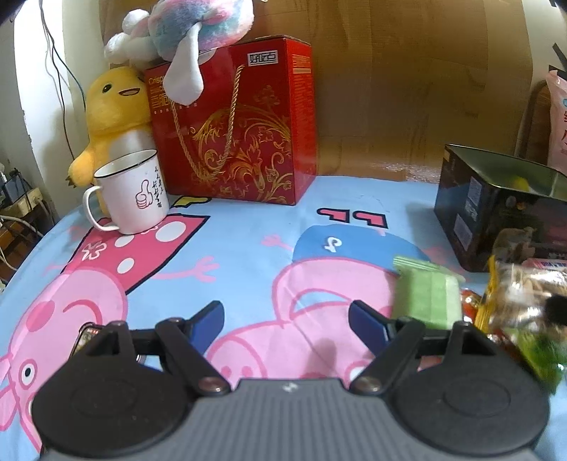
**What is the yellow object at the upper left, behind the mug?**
It is a yellow plush toy.

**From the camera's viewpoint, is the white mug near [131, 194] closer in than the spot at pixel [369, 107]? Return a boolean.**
True

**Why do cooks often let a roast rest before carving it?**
So it keeps more of its juices.

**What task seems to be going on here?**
The gripper seems to be picking up or sorting small snack packets near a dark box.

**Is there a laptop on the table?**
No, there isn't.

